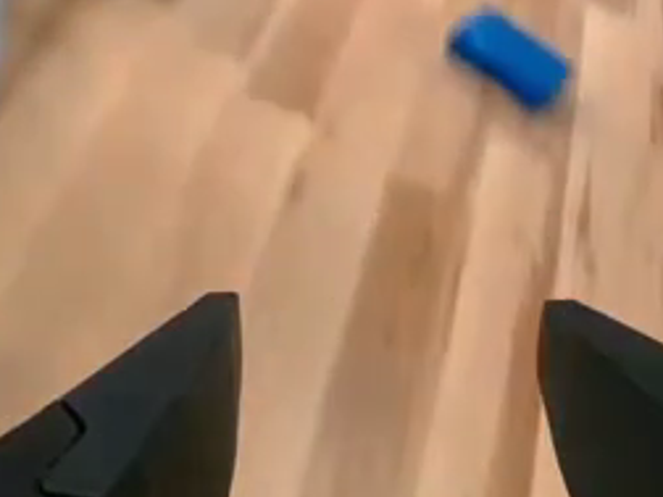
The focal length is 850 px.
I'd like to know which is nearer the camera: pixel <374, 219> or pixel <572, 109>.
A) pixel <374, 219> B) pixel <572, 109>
A
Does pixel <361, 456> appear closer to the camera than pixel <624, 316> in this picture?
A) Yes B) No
A
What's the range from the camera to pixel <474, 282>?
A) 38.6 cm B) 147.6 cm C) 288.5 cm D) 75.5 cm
A
